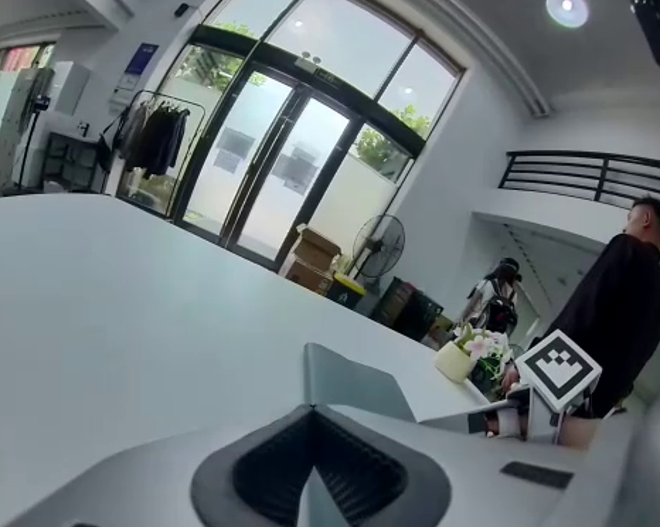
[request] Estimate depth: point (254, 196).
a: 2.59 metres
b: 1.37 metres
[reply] a: 2.59 metres
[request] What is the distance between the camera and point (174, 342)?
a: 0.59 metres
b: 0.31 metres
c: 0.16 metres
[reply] c: 0.16 metres
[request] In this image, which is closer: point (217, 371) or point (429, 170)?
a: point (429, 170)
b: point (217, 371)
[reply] b: point (217, 371)
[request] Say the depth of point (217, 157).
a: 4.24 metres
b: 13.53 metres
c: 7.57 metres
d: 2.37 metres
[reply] d: 2.37 metres
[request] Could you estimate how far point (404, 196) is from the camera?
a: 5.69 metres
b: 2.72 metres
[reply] b: 2.72 metres
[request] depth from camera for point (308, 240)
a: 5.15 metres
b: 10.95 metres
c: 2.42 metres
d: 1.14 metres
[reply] c: 2.42 metres
